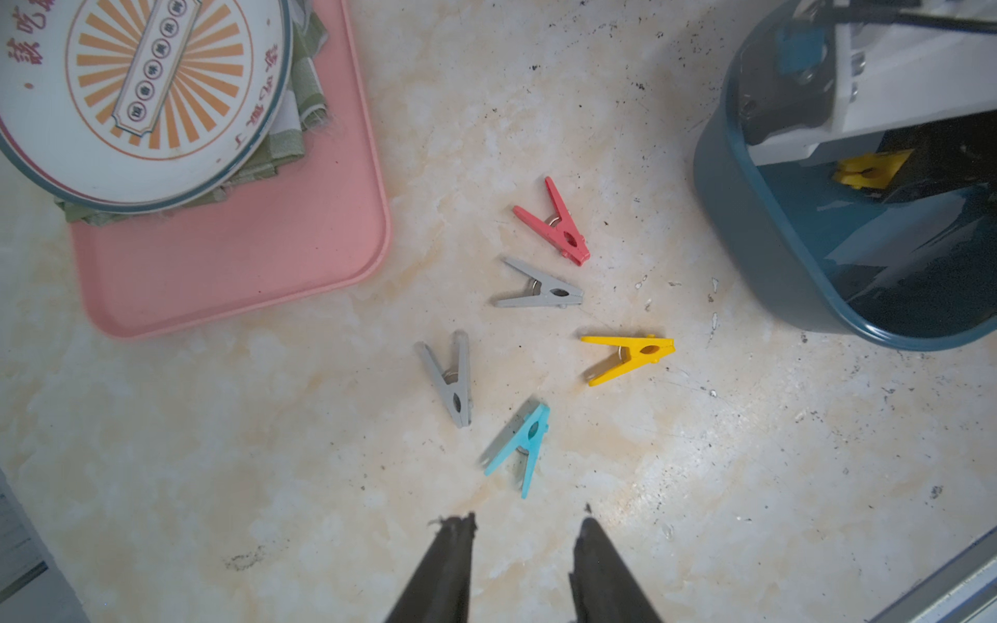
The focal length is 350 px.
Prompt: From where the fingers are now, what move reaches the plate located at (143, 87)? Give all three directions. [inches] No need to be exact. Say it as you would aloud.
Response: left by nine inches, then up by five inches, then forward by eight inches

Prompt: Where is the yellow clothespin located at (642, 351) left-right relative to the gripper fingers, and how far in inches? No need to be exact. Say it as you would aloud.
Response: right by three inches

Prompt: Left of the end effector or right of it, where's the light-blue clothespin located at (527, 437)?
Response: right

Prompt: How far must I push the gripper forward so the fingertips line up with the tray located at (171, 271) in inches? No need to be exact. Say it as you would aloud.
Response: seven inches

